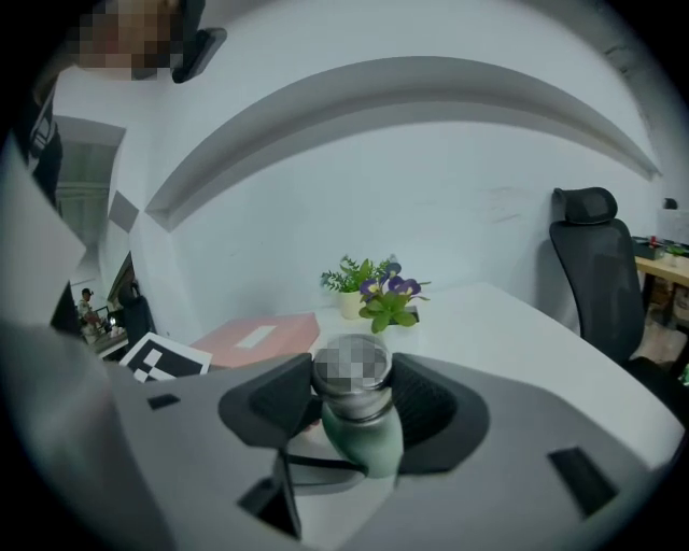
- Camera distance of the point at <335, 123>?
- Approximately 43.4 centimetres.
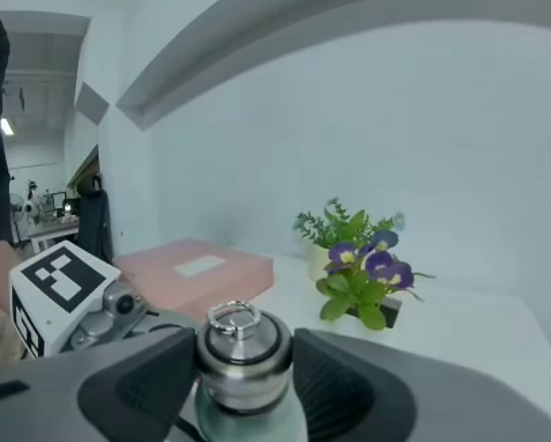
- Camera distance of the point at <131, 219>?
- Approximately 96.7 centimetres.
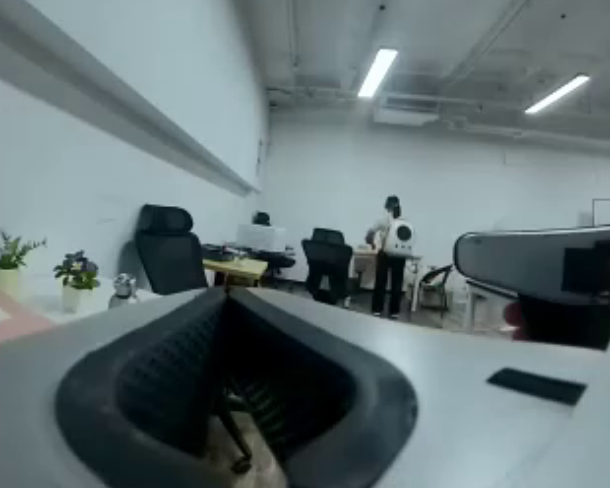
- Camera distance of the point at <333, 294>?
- Approximately 309.2 centimetres.
